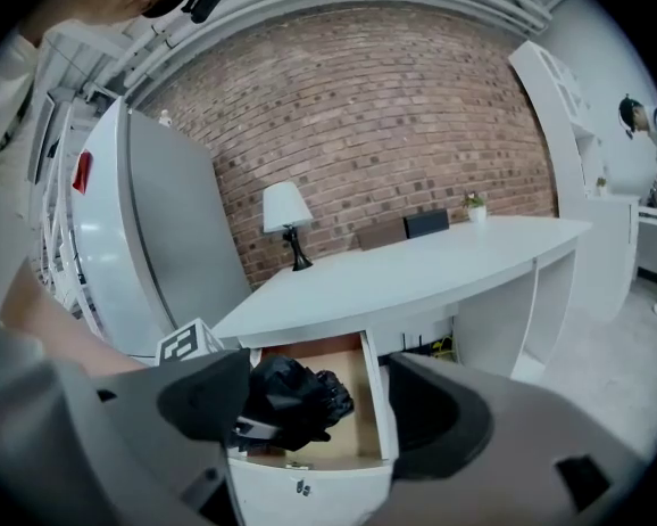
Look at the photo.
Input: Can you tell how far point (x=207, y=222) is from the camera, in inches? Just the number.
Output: 24.3
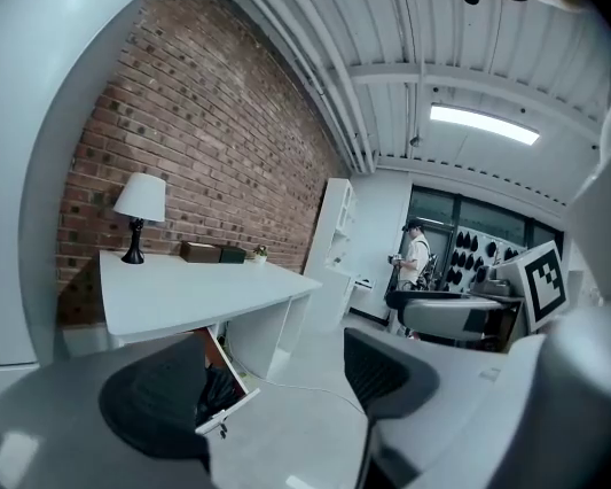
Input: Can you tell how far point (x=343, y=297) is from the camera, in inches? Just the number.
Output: 80.3
